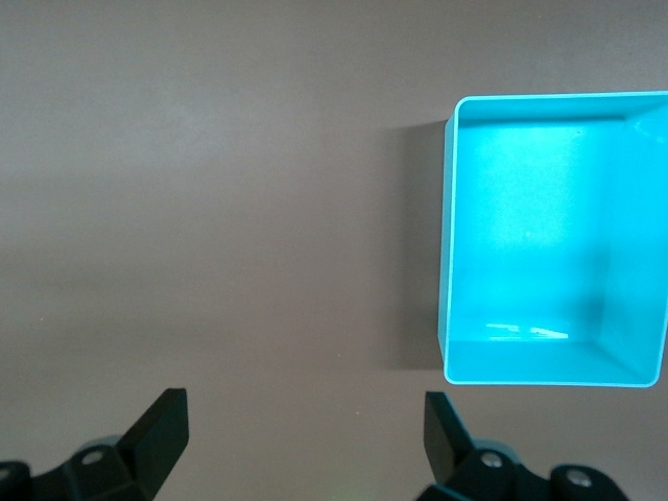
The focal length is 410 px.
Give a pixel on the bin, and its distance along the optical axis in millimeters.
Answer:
(625, 370), 478 millimeters

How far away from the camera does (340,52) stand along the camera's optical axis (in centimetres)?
49.8

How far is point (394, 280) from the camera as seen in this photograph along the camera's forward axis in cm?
55.3

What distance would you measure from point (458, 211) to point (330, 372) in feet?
0.951

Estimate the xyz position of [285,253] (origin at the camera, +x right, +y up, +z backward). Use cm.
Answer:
(-7.0, -0.1, -55.5)

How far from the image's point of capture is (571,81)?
1.601 ft

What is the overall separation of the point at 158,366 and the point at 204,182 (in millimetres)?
288

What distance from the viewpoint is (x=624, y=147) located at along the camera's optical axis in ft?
1.626

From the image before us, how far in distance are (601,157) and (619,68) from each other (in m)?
0.104

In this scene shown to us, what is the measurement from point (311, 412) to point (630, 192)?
0.518 meters

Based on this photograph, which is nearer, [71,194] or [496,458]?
[496,458]

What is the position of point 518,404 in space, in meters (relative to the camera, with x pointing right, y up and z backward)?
(0.262, -0.220, -0.578)

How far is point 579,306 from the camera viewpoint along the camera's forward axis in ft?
1.780

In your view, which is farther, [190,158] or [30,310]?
[30,310]

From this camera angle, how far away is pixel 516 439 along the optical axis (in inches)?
23.23

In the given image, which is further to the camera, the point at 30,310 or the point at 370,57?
the point at 30,310

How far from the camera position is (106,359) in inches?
23.87

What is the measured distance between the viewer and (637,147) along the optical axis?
478 mm
